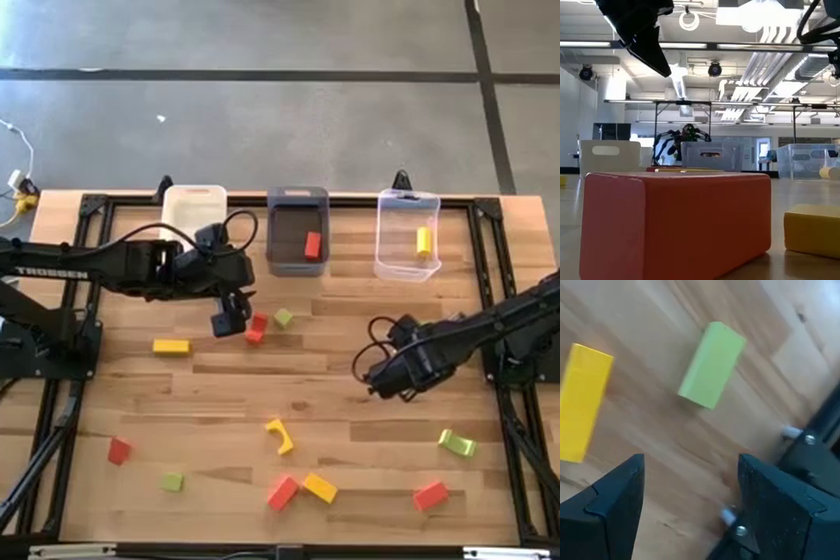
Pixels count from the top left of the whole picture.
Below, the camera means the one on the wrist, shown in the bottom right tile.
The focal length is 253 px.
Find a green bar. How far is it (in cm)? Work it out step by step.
Location: (711, 364)
Edge pixels: (693, 402), (730, 327)
Apparent span = sqrt((730 - 693)^2 + (402 - 327)^2) = 84 px
Real span ≈ 6.3 cm
Distance = focal length * real span / apparent span = 253 * 6.3 / 84 = 19.0 cm
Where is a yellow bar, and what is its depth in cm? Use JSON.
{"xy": [579, 403], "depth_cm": 16.2}
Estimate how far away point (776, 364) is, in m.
0.23
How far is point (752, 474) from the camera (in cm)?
8.9
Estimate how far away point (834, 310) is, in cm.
24.2
